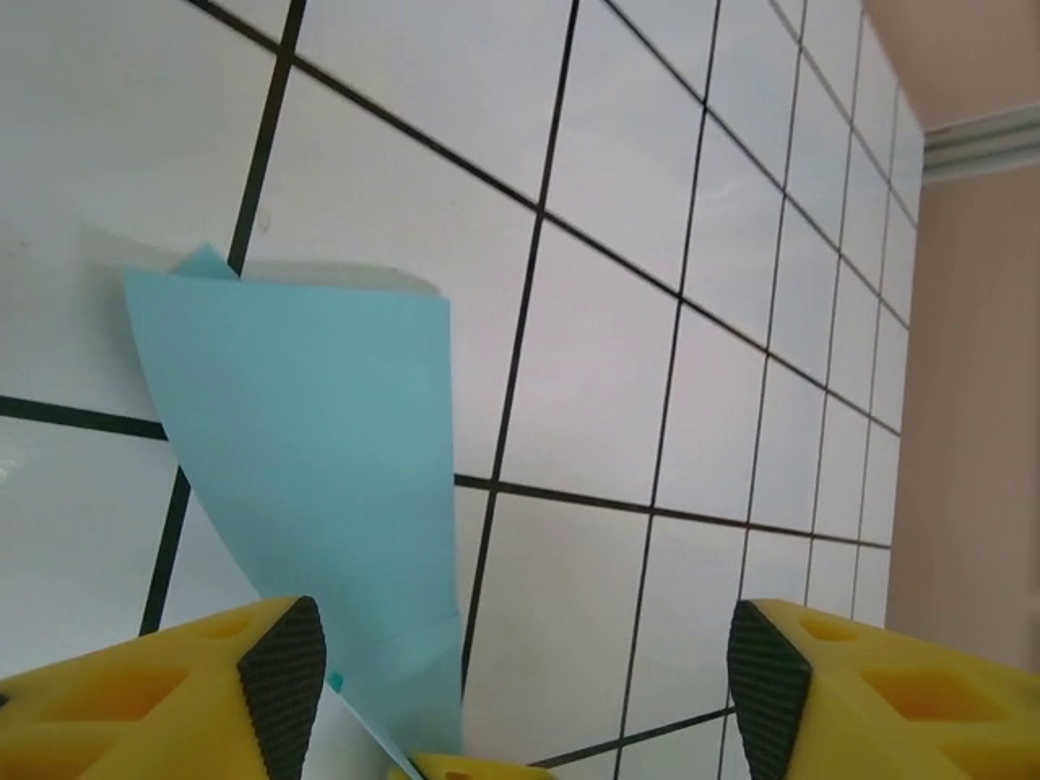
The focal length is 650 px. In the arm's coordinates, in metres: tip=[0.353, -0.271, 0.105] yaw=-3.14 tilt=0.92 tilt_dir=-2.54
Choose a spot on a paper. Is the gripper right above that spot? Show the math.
Paper: at (311, 472)
Spot straight below the gripper: (241, 531)
Error right in the picture ≈ 0.018 m
Error up in the picture ≈ 0.014 m
Picture right, in the arm's axes = (cos(yaw), sin(yaw)) = (cos(-3.14), sin(-3.14)) = (-1.000, -0.002)
Picture up, in the arm's axes = (-sin(yaw), cos(yaw)) = (0.002, -1.000)
Move = error right × picture right + error up × picture up = 0.018 × (-1.000, -0.002) + 0.014 × (0.002, -1.000) = (-0.018, -0.014) m
Goal = tip + move = (0.353, -0.271) + (-0.018, -0.014) = (0.335, -0.285) m
Distance to move = √((-0.018)² + (-0.014)²) = 0.023 m
Lined up (within 0.02 m)? 0.023 ≥ 0.02, so no
